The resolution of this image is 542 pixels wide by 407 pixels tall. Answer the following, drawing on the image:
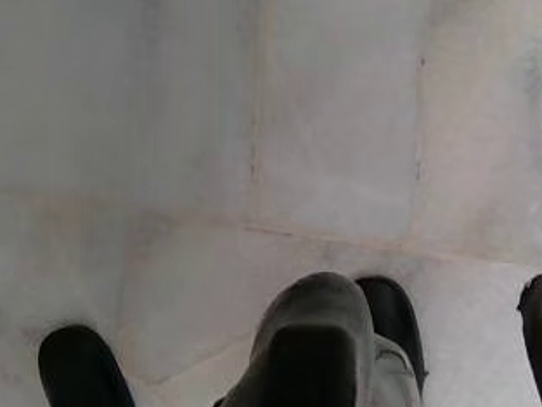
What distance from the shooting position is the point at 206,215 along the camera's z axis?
660 millimetres

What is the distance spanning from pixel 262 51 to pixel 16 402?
0.411 meters

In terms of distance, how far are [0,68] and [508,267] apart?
1.678 feet

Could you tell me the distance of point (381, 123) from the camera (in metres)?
0.628

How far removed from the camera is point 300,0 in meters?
0.645

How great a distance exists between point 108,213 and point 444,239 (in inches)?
12.38

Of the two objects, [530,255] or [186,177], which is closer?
[530,255]

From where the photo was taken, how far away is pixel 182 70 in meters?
0.666

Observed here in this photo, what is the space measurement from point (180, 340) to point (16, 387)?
6.76 inches

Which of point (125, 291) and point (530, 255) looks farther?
point (125, 291)

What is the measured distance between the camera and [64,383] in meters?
0.655

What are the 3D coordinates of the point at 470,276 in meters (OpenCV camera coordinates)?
(0.178, 0.065, 0.609)

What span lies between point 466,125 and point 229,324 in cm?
28.3

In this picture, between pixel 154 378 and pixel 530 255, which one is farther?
pixel 154 378

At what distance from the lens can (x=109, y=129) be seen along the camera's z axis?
679 mm

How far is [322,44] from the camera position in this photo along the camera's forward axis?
64.1cm

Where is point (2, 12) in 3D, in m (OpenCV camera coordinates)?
(-0.253, -0.181, 0.702)

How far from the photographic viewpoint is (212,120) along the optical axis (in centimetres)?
66.0

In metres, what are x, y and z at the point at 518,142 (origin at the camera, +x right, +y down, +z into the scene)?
(0.220, -0.054, 0.603)

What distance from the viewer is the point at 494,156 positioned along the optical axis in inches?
23.91

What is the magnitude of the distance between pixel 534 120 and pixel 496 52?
2.73 inches
